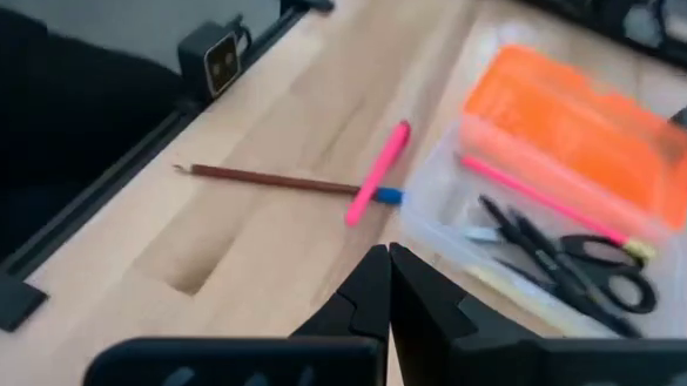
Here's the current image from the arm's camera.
distance camera pixel (626, 173)
Give it in inches.
In camera coordinates, pixel (626, 173) has a depth of 15.1 inches.

How far is pixel (197, 224) to pixel (186, 212), in inches?
The distance separating pixel (197, 224) and pixel (186, 212) is roughly 0.5 inches.

How far off is pixel (86, 178) from whoever took this picture, in inches?
The distance between the lens and pixel (86, 178) is 11.5 inches.

Which one is farther, camera-wise: pixel (473, 135) or pixel (186, 212)?
As for pixel (473, 135) and pixel (186, 212), the farther away is pixel (473, 135).

In this image, which is closer: pixel (538, 96) or pixel (290, 121)?
Of pixel (538, 96) and pixel (290, 121), the one in front from the camera's view is pixel (290, 121).

